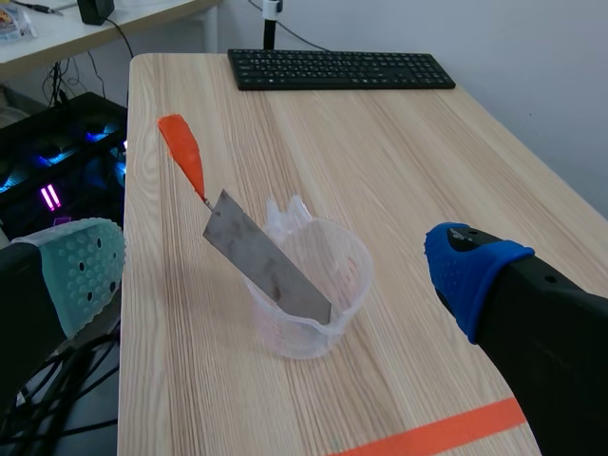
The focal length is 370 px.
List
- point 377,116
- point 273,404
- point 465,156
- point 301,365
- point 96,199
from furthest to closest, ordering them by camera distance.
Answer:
1. point 96,199
2. point 377,116
3. point 465,156
4. point 301,365
5. point 273,404

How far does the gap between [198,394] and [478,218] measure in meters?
0.370

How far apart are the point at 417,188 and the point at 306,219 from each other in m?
0.237

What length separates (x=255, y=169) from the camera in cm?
46.1

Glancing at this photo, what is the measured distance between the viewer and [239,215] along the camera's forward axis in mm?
253

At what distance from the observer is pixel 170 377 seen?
280 mm

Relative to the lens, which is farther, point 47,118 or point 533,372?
point 47,118

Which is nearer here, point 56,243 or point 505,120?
point 56,243

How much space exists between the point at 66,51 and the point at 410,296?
0.660 meters

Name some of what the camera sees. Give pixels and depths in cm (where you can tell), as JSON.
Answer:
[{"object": "clear measuring cup", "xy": [302, 338]}, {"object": "metal strip", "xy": [249, 250], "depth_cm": 25.7}]

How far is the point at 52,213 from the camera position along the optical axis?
912 millimetres

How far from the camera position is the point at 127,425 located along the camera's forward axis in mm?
255

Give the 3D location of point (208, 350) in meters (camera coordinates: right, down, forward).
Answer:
(-0.081, 0.100, 0.298)

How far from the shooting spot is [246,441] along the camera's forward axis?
0.258 meters

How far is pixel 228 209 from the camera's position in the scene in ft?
0.802

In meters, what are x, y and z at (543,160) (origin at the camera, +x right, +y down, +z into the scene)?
(0.505, -0.142, 0.792)

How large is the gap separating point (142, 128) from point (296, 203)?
0.286 meters

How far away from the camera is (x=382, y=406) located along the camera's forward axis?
0.944 ft
